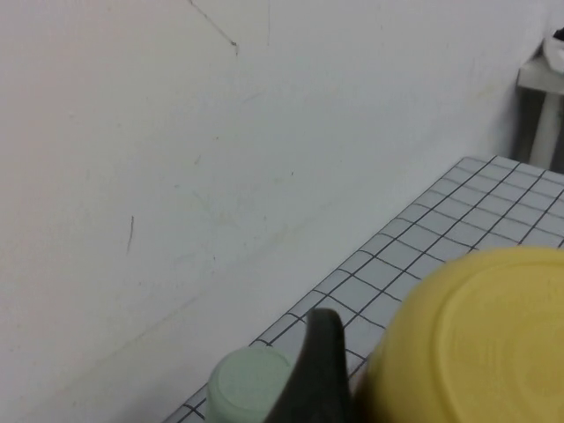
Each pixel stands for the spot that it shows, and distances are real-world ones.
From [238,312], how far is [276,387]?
22.9 cm

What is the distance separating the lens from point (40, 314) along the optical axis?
367mm

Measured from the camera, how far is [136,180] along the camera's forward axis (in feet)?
1.281

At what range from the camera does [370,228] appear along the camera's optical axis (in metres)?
0.721

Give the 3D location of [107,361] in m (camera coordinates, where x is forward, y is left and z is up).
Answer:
(0.432, 0.141, -0.116)

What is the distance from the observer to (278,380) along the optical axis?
13.01 inches

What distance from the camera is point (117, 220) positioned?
1.278ft

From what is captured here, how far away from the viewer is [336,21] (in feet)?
1.647

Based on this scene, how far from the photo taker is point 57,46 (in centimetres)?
31.0

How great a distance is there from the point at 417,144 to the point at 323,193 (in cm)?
20.5

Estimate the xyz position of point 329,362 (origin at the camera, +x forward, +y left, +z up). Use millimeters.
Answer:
(91, -8, -24)

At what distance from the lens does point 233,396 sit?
12.69 inches

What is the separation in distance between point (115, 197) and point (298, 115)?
20.4 cm

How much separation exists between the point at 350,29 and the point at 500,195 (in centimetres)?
44.9

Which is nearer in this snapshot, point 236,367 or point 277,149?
point 236,367

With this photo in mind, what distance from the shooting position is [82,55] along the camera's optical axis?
323mm

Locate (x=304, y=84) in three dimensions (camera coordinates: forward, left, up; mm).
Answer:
(501, -19, 125)

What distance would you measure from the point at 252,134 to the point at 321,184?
142 mm

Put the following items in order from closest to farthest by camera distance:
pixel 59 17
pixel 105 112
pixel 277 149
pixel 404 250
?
pixel 59 17
pixel 105 112
pixel 277 149
pixel 404 250

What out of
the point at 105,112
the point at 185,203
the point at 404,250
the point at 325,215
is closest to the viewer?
the point at 105,112

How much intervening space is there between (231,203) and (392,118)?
27.0cm

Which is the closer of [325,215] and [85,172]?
[85,172]

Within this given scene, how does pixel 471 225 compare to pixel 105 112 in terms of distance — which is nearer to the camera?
pixel 105 112
